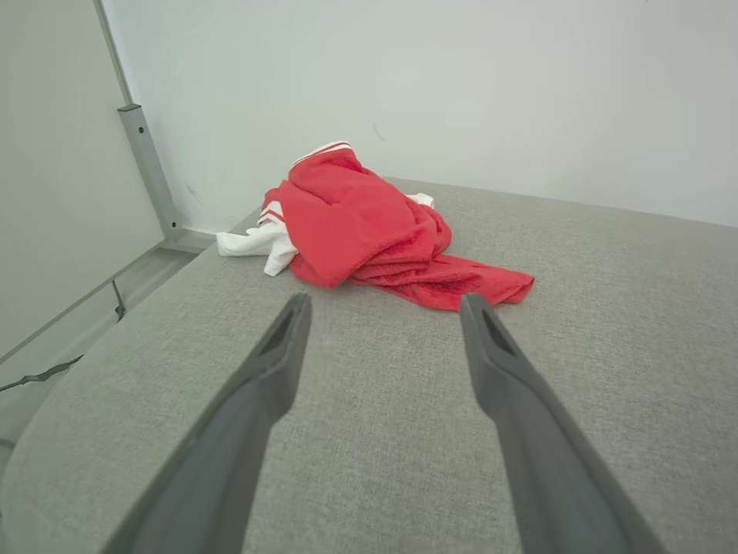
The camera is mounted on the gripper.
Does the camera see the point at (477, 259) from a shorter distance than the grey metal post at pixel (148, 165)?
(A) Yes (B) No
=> A
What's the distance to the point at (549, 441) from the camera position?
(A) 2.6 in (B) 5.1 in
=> A
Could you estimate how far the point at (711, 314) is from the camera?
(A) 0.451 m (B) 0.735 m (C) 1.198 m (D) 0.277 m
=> D
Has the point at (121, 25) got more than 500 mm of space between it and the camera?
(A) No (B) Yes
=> B
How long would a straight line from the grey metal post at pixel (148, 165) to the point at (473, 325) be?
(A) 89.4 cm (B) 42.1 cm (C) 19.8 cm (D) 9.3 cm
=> A
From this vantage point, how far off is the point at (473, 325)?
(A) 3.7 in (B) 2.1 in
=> A
